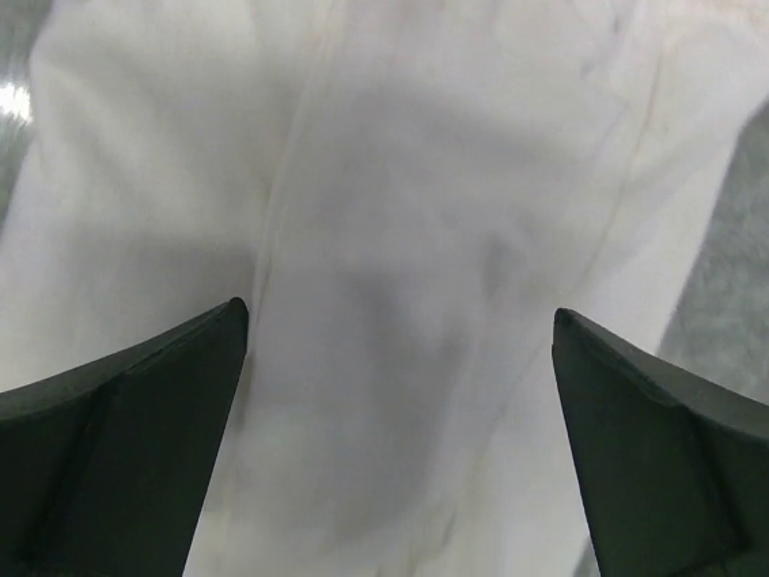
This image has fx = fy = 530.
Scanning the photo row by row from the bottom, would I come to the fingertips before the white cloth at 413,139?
yes
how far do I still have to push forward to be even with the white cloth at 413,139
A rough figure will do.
6cm
